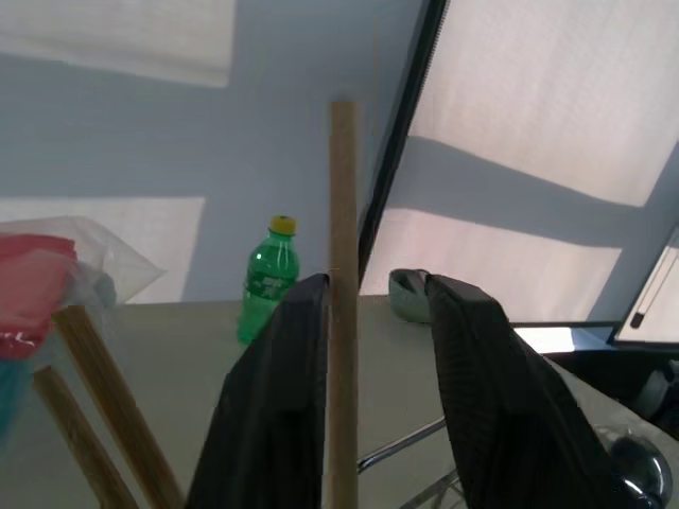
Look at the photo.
Query: Say how much deeper the spot at (446, 20) sits than the spot at (227, 88). (Unit: centimeters) Digits only.
Result: 13.8
Query: Quick sanity check: the spot at (167, 244) more than 40 cm out from the camera?
Result: yes
Query: Identify whichever of the spot at (248, 288) and the spot at (307, 317) lies farther from the camera.
Result: spot at (248, 288)
Query: Along the viewing direction, how far away is the spot at (486, 338) in centimeters? Digits only.
Result: 7.0
Query: What is the depth value of the spot at (256, 352) in centimeters? Digits only.
Result: 7.0
